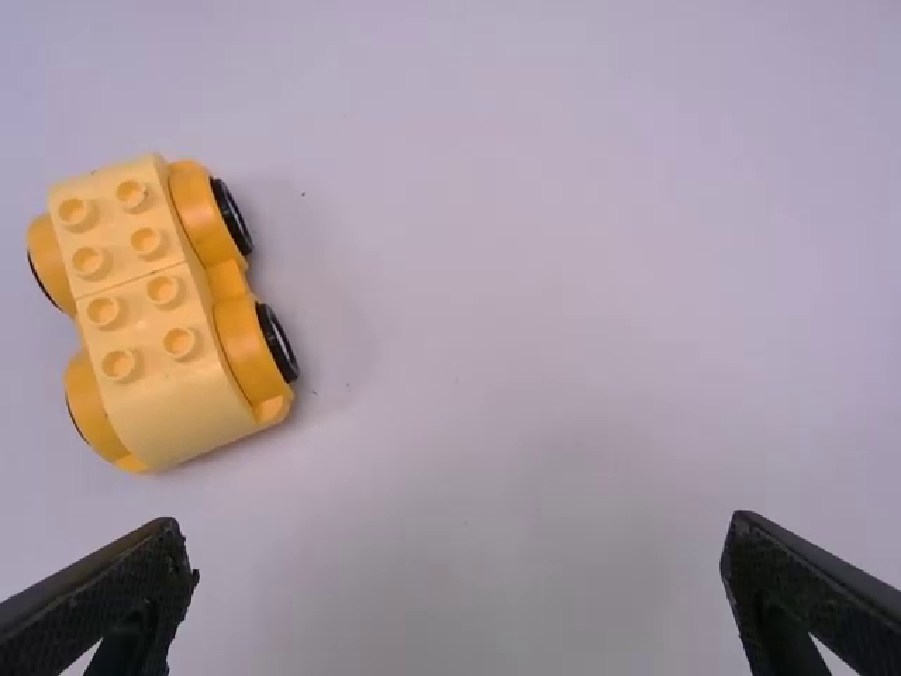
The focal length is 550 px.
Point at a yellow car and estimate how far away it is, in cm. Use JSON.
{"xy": [162, 318], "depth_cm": 14.8}
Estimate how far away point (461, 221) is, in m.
0.205
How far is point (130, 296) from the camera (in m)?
0.149
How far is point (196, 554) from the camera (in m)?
0.168
